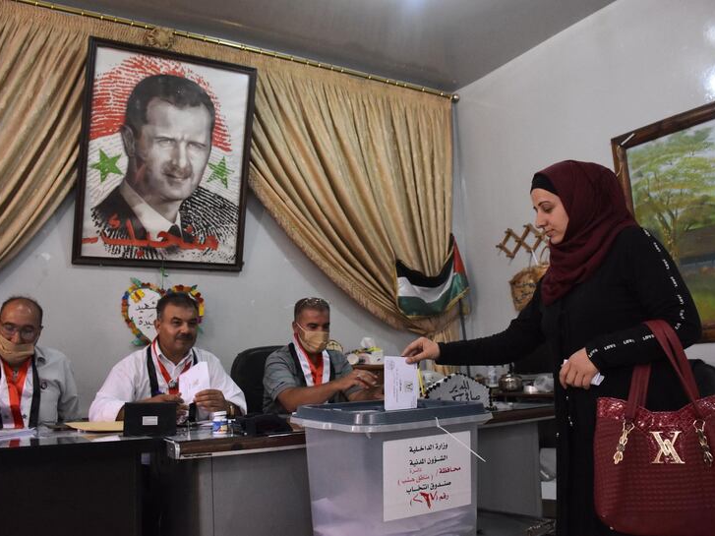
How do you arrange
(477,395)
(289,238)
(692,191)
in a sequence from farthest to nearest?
(289,238)
(692,191)
(477,395)

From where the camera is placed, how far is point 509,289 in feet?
15.7

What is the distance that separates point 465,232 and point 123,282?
273 cm

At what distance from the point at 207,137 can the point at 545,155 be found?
2.32m

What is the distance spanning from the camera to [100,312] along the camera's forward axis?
3758 millimetres

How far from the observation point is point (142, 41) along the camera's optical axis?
3922 millimetres

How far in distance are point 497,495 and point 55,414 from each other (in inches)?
84.2

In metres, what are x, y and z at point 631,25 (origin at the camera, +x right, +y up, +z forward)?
(1.69, 1.50, 3.97)

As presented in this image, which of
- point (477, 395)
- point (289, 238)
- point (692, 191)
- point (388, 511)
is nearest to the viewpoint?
point (388, 511)

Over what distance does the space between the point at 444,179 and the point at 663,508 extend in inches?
149

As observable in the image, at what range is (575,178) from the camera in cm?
182

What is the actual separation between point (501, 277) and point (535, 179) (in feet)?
9.96

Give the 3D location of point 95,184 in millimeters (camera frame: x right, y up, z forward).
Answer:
(-1521, 486, 3695)

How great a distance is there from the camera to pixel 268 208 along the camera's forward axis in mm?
4258

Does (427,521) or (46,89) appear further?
(46,89)

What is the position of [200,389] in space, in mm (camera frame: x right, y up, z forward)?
(-545, -422, 2204)

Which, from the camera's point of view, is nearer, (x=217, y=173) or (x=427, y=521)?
(x=427, y=521)

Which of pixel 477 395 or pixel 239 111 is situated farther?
pixel 239 111

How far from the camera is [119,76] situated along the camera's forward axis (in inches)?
147

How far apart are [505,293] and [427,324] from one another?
25.1 inches

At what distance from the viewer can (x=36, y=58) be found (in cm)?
361

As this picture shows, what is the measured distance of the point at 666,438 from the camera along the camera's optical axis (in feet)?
4.99

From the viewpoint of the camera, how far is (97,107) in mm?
3682
